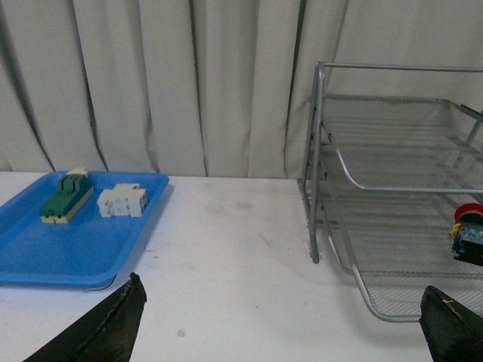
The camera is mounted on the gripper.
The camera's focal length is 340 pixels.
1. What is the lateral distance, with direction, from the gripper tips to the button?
Probably 24.1 centimetres right.
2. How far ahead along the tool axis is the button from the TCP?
Approx. 23.1 centimetres.
